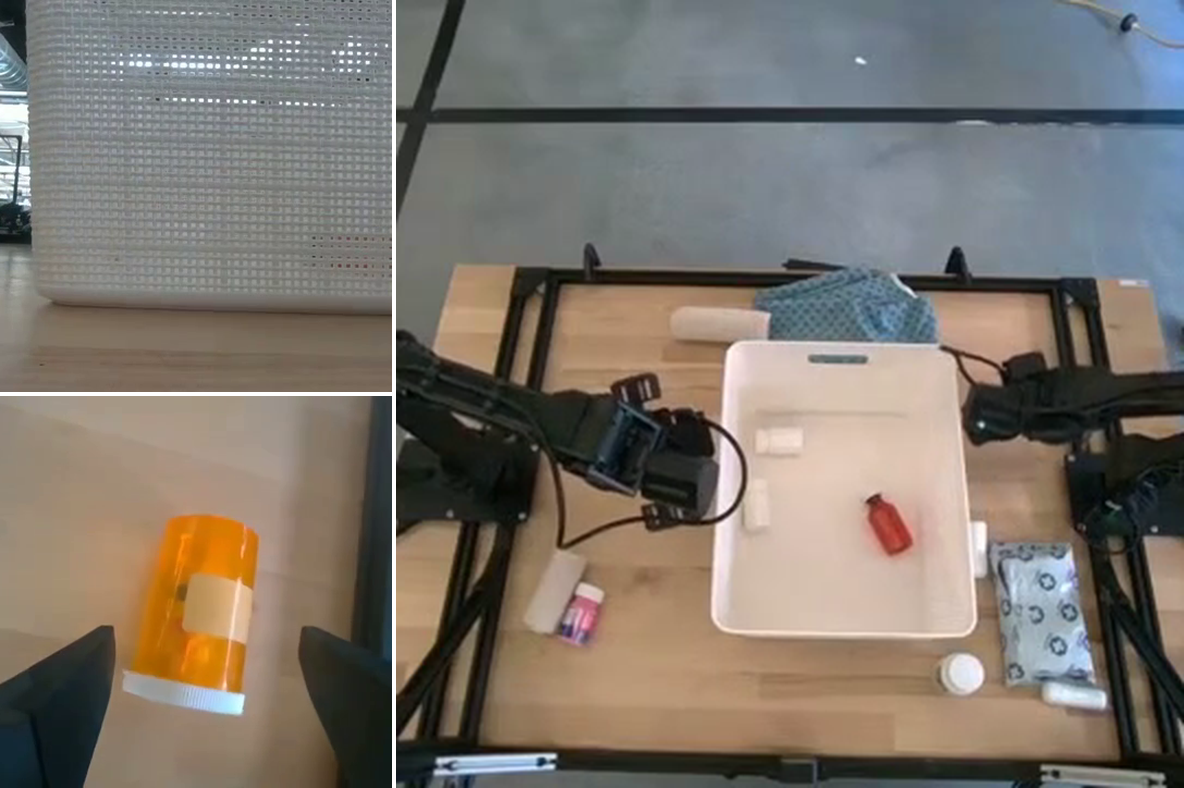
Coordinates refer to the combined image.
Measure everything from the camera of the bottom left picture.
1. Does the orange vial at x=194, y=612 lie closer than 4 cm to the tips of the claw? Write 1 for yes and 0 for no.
1
